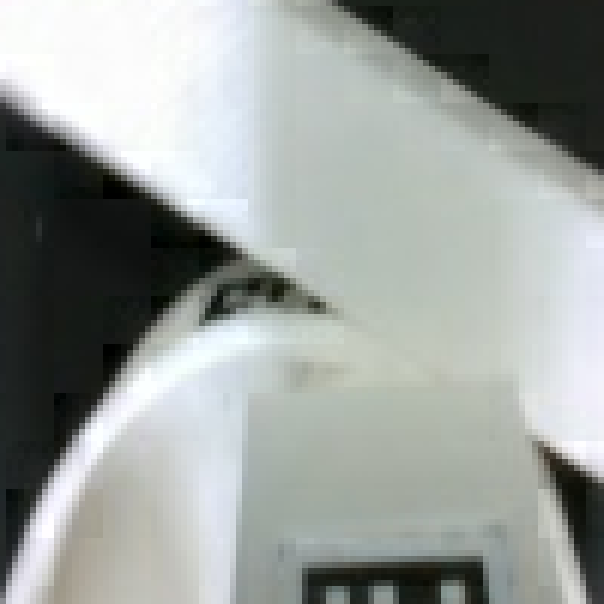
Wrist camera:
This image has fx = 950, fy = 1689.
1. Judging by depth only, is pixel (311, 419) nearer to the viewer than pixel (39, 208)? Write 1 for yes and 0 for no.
1
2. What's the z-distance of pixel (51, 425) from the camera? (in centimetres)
17.6
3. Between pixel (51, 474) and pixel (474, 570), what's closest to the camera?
pixel (474, 570)
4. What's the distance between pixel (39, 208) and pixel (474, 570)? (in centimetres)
10.8
